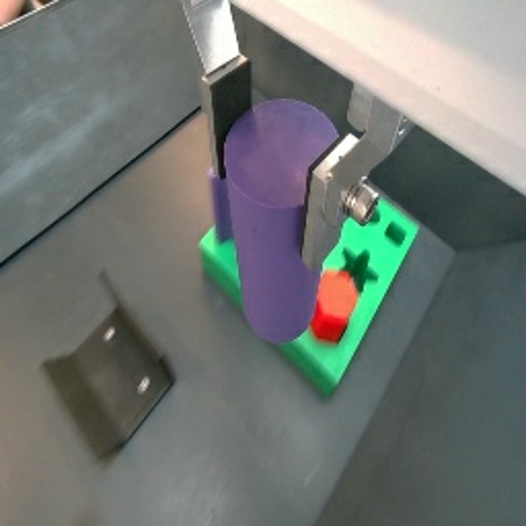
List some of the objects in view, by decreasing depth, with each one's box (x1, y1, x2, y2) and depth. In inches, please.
1. green shape sorter board: [199, 199, 417, 394], 19.4 in
2. black metal bracket: [43, 273, 175, 456], 16.1 in
3. red hexagonal block: [310, 271, 360, 343], 14.3 in

